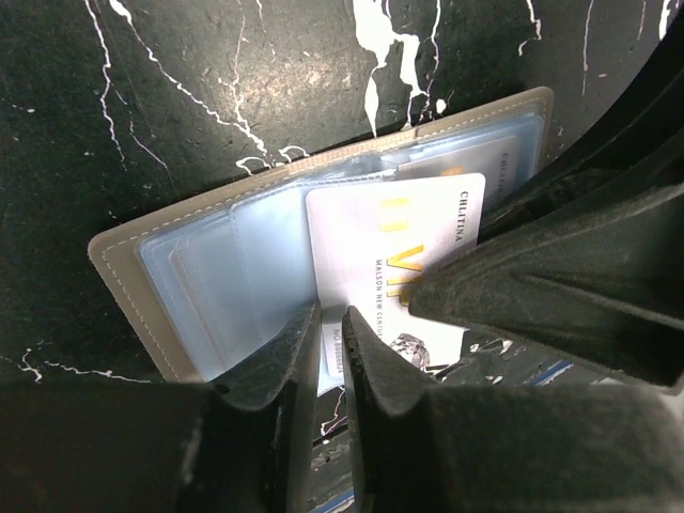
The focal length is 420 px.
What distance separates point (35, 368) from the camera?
12.3 cm

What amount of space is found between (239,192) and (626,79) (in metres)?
0.168

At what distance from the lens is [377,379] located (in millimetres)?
80

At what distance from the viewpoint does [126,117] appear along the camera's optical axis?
3.96 inches

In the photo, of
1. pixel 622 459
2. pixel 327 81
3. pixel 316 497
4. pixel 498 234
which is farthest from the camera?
pixel 316 497

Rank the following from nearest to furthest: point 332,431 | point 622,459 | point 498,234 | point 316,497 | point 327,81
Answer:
1. point 622,459
2. point 327,81
3. point 498,234
4. point 332,431
5. point 316,497

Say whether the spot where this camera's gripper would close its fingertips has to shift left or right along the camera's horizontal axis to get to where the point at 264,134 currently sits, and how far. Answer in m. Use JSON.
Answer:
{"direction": "left", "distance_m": 0.018}

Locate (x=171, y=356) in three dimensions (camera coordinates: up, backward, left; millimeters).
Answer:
(-32, -137, 53)

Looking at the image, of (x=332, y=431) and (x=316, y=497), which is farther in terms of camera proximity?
(x=316, y=497)

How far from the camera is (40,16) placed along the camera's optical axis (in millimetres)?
84

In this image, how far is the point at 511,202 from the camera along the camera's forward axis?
0.136 meters

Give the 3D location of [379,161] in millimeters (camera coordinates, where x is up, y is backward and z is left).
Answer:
(31, -134, -14)

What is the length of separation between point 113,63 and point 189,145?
0.081 feet

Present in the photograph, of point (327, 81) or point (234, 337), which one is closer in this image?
point (327, 81)

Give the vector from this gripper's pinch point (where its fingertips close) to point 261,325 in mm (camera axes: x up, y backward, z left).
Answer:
(-4, 4, 23)

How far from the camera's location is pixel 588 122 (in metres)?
0.176

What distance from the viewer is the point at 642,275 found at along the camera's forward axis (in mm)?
119

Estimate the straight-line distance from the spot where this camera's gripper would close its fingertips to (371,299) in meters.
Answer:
0.016

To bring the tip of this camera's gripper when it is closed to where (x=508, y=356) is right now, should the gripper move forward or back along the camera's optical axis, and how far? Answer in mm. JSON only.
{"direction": "forward", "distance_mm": 108}

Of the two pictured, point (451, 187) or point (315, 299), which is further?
point (315, 299)

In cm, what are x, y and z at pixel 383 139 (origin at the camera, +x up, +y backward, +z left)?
(3.8, -13.4, -1.6)

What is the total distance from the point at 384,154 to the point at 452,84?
3.3 centimetres

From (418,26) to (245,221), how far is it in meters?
0.076

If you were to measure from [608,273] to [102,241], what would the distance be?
14.3cm

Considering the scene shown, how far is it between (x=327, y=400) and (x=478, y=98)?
142 mm

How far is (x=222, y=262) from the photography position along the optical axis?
0.420 ft

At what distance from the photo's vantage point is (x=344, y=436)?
22.5 cm
